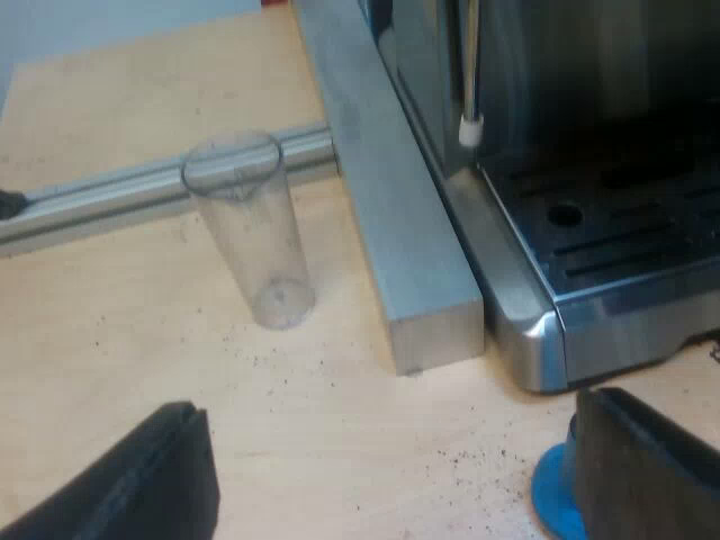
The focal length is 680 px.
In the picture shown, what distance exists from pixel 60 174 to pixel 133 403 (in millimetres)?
244

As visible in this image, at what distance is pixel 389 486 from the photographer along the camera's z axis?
0.344 metres

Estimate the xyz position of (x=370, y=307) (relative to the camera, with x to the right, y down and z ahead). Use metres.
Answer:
(0.001, 0.013, 0.423)

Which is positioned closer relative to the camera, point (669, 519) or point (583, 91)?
point (669, 519)

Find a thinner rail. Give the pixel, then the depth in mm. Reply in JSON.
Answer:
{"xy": [135, 197], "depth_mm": 489}

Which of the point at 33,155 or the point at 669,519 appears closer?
the point at 669,519

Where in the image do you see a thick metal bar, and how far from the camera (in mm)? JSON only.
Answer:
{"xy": [394, 214], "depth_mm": 399}

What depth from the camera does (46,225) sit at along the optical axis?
0.489m

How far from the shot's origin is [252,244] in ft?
1.187

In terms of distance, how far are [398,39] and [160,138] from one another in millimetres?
221

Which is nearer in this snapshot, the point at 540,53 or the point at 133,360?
the point at 540,53

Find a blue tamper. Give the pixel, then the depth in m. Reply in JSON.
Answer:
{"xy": [554, 495], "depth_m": 0.316}

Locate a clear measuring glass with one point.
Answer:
(250, 225)

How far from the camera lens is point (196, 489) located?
0.362 ft

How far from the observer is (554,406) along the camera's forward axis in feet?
1.185

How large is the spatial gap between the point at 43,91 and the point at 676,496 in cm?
68.5

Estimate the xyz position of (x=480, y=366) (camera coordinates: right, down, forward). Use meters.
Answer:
(0.063, 0.044, 0.383)

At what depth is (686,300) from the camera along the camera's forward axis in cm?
33.4

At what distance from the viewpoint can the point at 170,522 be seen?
9.9 cm

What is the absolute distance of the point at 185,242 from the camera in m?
0.483

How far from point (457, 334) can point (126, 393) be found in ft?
0.648
